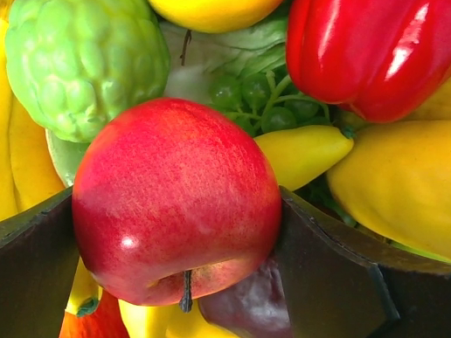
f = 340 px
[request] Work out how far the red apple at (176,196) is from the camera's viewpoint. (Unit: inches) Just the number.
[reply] 4.1
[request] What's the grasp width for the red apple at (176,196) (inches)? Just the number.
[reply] 2.8
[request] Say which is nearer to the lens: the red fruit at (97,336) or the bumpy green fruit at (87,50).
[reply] bumpy green fruit
